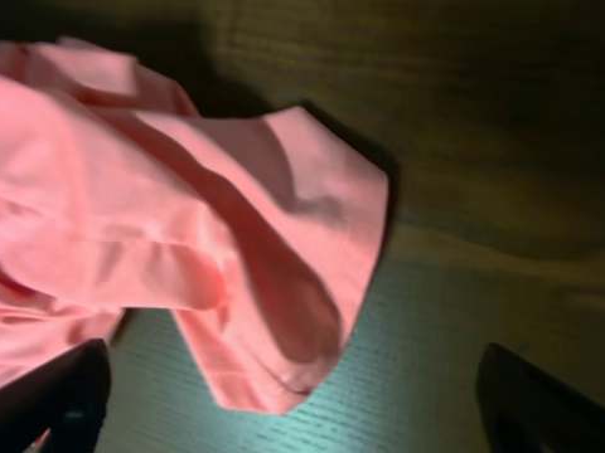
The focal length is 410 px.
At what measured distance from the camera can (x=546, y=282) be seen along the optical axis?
0.564 ft

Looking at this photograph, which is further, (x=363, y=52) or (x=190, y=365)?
(x=190, y=365)

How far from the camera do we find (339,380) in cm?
19.9

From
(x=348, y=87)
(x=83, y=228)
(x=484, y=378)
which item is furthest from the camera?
(x=348, y=87)

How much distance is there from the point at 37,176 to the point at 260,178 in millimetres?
89

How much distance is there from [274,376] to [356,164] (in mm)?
103

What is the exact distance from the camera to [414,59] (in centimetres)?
17.5

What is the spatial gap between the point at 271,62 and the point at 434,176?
0.092 metres

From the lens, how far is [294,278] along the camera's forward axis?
187 millimetres

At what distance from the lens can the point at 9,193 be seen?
0.530 ft

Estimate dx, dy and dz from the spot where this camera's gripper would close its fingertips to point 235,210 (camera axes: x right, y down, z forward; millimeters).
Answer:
(-26, -41, 78)

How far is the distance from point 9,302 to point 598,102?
10.35 inches

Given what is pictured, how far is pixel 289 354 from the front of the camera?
7.09 inches

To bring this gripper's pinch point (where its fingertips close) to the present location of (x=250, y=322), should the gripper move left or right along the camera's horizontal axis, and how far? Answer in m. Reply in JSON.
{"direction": "left", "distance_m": 0.020}

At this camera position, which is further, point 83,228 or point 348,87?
point 348,87

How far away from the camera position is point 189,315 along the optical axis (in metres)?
0.193

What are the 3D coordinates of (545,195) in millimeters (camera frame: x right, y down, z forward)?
(99, -13, 168)

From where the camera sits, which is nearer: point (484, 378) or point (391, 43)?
point (484, 378)

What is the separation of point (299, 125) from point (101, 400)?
0.445ft

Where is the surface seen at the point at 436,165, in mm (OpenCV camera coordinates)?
(58, -26, 178)

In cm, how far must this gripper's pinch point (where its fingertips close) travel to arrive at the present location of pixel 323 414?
12.4

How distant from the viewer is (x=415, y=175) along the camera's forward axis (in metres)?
0.180

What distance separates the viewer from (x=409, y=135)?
179mm

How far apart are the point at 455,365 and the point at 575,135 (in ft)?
0.357

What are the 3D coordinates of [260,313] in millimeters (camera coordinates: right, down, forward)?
(-18, 37, 174)

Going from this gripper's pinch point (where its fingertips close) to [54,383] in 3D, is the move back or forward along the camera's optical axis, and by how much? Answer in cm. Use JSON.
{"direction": "back", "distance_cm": 2.2}

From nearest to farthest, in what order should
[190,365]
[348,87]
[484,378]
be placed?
[484,378]
[348,87]
[190,365]
